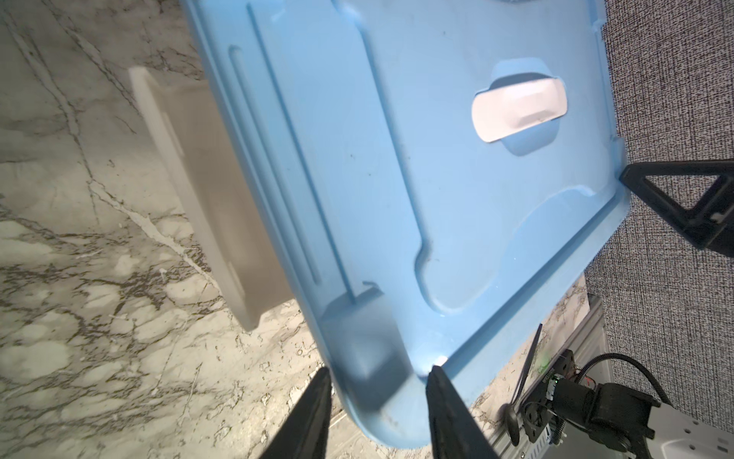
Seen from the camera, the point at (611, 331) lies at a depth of 68 centimetres.
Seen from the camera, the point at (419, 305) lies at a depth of 11 centimetres.
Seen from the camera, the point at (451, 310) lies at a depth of 11 centimetres.
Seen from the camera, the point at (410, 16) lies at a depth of 11 centimetres.
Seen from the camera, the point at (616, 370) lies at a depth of 65 centimetres.
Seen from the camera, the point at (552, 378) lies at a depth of 50 centimetres.
